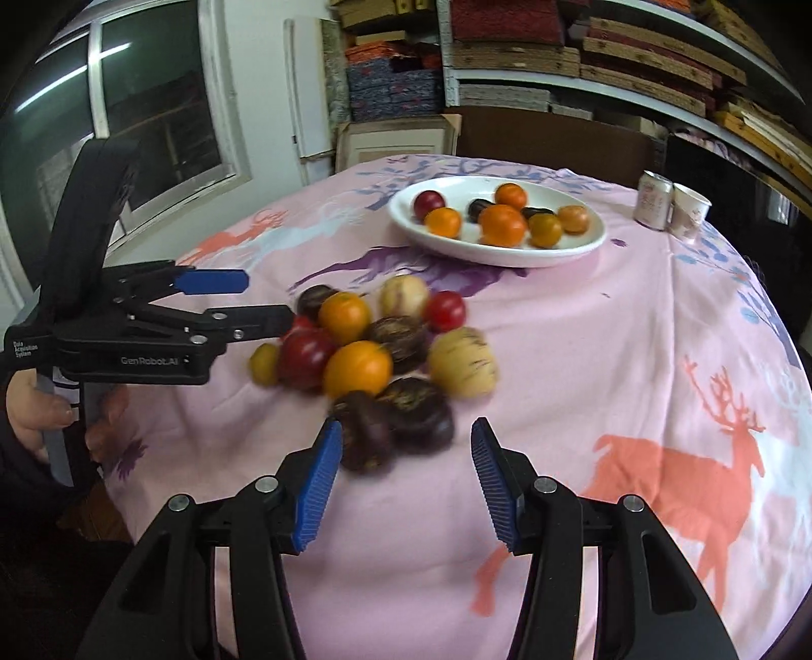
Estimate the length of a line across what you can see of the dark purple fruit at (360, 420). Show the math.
Actual size: about 4.0 cm
Endpoints: (354, 391), (372, 473)
Size in pixels = sqrt((372 - 354)^2 + (473 - 391)^2) = 84 px
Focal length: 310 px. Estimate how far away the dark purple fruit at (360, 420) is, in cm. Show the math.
Distance = focal length * actual size / size in pixels = 310 * 4.0 / 84 = 14.8 cm
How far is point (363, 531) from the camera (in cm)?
12.6
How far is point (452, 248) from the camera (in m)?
0.260
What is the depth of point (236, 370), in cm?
21.1
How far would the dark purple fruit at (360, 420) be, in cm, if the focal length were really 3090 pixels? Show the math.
Distance = focal length * actual size / size in pixels = 3090 * 4.0 / 84 = 147.1 cm
